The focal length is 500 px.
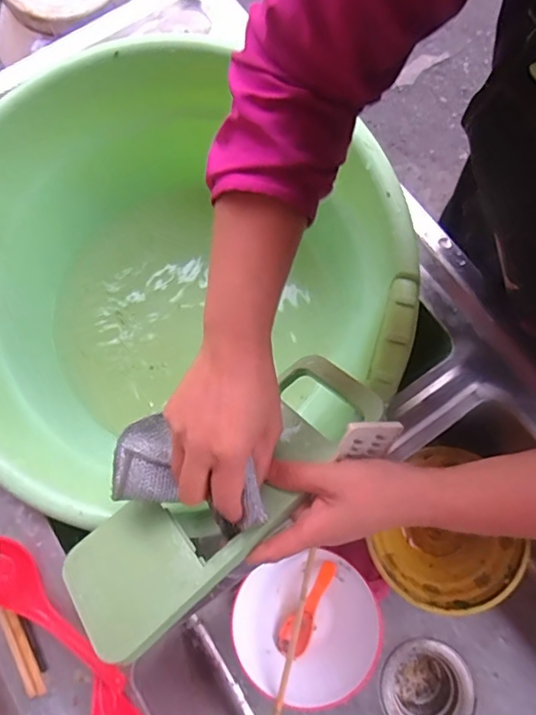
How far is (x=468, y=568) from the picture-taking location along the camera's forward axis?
574 mm

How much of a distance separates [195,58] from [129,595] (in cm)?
54.2

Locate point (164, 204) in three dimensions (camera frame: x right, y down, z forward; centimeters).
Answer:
(-13.8, -20.5, 67.4)

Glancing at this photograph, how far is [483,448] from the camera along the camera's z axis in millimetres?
710

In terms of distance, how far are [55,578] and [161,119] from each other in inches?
19.88

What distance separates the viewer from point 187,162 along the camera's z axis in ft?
2.14

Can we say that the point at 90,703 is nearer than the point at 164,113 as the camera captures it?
Yes

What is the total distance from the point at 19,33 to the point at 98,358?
2.369 ft

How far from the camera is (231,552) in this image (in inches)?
14.68

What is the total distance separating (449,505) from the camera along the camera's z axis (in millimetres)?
342

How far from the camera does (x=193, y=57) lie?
1.826 ft

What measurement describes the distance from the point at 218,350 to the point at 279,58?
0.613 ft

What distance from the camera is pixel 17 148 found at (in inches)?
20.68

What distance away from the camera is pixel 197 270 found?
0.65 m

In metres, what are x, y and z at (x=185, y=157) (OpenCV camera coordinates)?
(-0.106, -0.258, 0.649)

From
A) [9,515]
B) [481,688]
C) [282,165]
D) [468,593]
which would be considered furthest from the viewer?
[481,688]

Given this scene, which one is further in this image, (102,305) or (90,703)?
(102,305)

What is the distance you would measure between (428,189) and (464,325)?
101.7cm

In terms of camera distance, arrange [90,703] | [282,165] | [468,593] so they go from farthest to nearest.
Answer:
[468,593], [90,703], [282,165]

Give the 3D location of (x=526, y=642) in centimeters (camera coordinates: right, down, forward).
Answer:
(32.0, 35.3, 62.9)

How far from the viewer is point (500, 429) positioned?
697 millimetres

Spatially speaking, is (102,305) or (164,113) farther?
(102,305)
